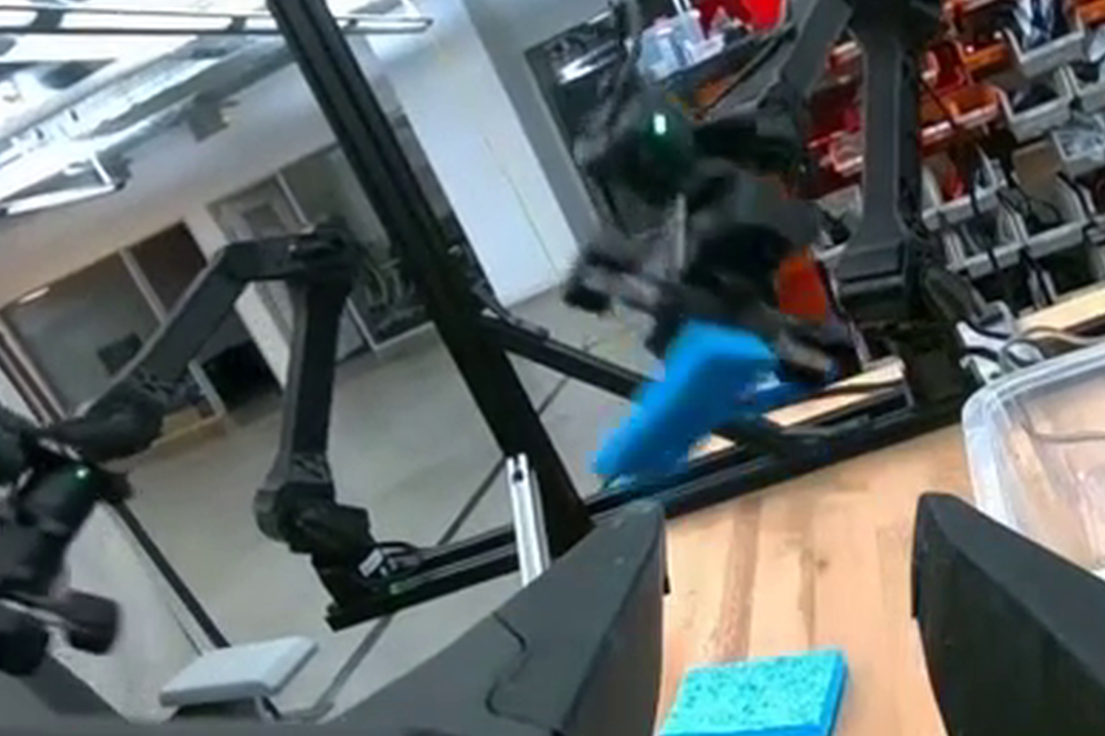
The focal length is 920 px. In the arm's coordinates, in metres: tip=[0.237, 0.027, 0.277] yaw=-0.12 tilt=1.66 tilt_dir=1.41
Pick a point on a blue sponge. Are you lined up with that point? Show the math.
Blue sponge: at (760, 703)
Spot straight below the gripper: below the image
Offset right in the image: about -0.086 m
Offset up in the image: about 0.354 m
Image right, in the arm's axes = (cos(yaw), sin(yaw)) = (cos(-0.12), sin(-0.12)) = (0.993, -0.120)
Image up, in the arm's axes = (-sin(yaw), cos(yaw)) = (0.120, 0.993)
Move = offset right * image right + offset up * image up = -0.086 * (0.993, -0.120) + 0.354 * (0.120, 0.993) = (-0.043, 0.362) m
Goal = tip + move = (0.237, 0.027) + (-0.043, 0.362) = (0.194, 0.389) m
Distance to move = sqrt((-0.043)^2 + 0.362^2) = 0.365 m
Lined up (within 0.02 m)? 0.365 >= 0.02, so no
